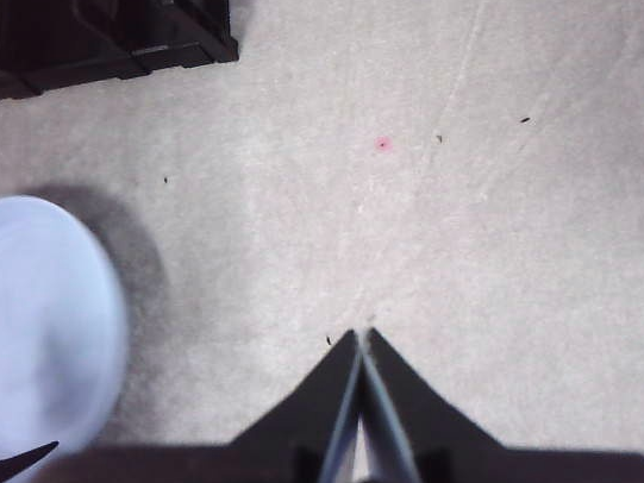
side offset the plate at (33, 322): 10 inches to the left
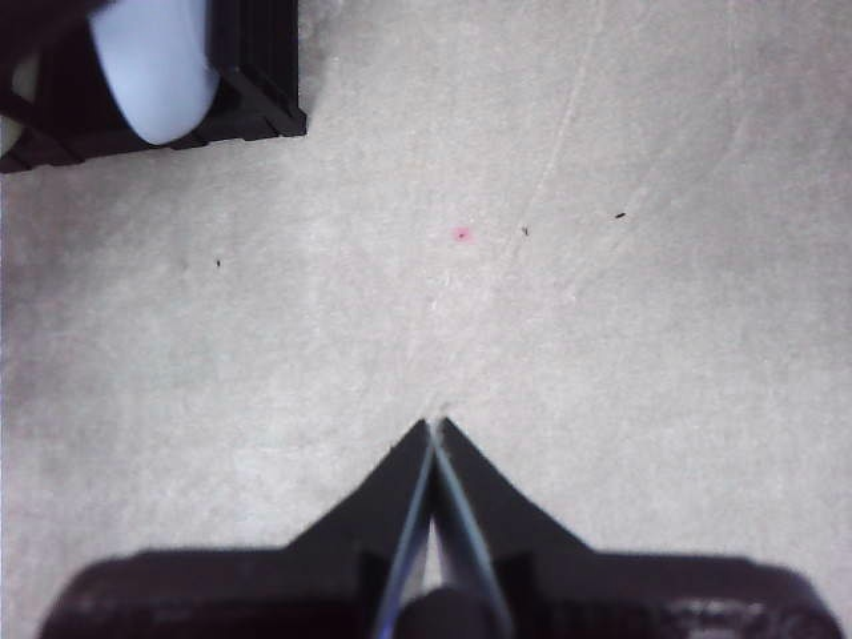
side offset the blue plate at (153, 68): 5 inches to the left
